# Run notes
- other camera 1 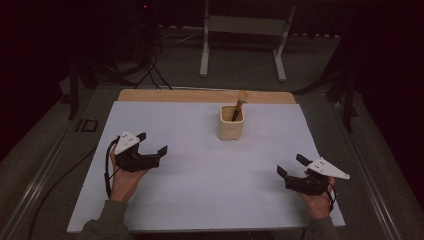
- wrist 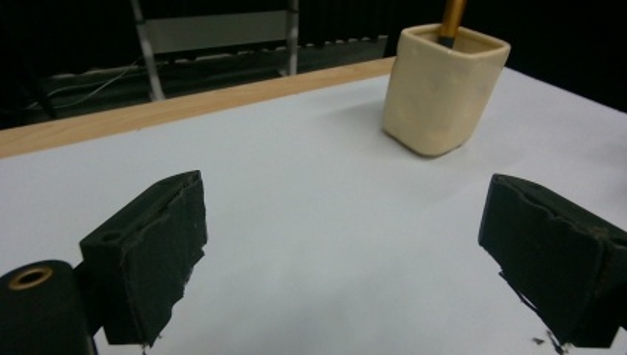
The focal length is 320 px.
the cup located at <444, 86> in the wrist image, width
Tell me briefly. roughly 0.100 metres
